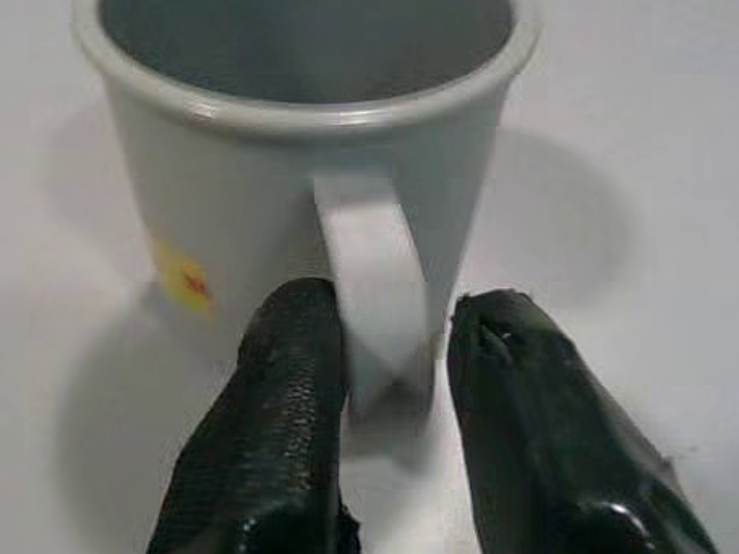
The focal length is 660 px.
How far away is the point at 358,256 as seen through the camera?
87mm

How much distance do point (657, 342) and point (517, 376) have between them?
0.128 meters

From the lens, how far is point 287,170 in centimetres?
10.1

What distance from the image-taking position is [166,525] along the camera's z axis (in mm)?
62

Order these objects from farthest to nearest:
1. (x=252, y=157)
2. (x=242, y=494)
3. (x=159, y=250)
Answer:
(x=159, y=250) → (x=252, y=157) → (x=242, y=494)

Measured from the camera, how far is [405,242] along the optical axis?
90mm

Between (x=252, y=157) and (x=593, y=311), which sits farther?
(x=593, y=311)

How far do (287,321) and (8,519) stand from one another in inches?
4.05

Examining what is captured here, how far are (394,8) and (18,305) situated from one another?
0.126m

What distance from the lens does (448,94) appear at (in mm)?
104

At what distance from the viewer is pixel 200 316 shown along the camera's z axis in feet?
0.500

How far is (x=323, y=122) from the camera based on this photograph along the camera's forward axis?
9.5 centimetres

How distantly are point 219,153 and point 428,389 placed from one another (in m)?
0.047

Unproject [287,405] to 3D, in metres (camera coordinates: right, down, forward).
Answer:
(-0.008, 0.013, 0.067)

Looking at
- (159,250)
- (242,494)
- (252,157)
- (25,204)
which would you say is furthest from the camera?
(25,204)

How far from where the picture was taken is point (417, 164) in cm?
10.9

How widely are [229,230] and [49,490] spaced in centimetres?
7.9

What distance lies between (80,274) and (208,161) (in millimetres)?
99

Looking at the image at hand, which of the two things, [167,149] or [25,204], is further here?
[25,204]

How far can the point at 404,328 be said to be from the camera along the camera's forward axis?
86mm

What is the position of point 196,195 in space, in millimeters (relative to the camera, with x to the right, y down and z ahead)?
(-29, -14, 111)

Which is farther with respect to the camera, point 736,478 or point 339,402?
point 736,478

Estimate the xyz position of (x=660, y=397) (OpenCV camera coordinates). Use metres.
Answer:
(0.075, 0.031, 0.173)
